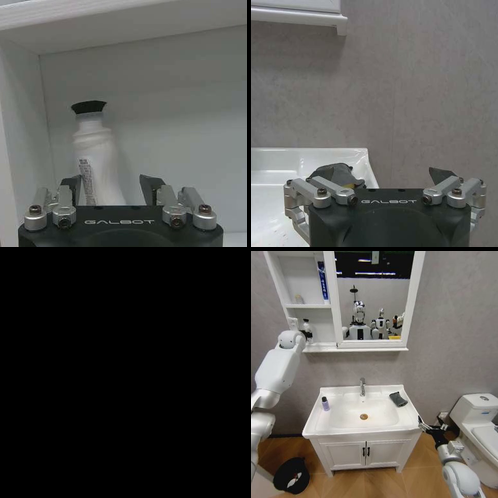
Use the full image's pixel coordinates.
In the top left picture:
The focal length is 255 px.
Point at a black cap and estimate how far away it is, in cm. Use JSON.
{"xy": [89, 107], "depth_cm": 22.2}
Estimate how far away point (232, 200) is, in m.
0.258
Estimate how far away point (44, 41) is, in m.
0.222
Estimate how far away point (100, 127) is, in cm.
22.3
